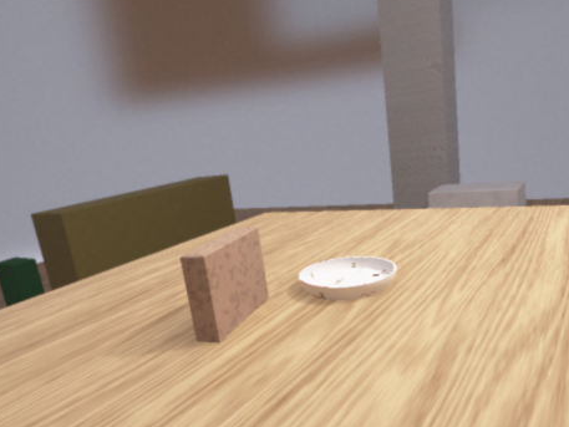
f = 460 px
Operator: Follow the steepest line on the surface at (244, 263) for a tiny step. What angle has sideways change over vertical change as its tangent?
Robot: 0°
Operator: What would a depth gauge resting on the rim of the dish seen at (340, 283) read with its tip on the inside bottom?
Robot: 0.7 centimetres
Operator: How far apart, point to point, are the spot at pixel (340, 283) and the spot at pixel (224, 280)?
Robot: 8.6 centimetres
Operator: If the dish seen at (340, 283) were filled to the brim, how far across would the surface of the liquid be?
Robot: 6.0 centimetres
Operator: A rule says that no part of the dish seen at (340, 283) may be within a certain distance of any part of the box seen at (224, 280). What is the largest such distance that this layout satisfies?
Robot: 2.1 centimetres
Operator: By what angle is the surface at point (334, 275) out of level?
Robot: 2°
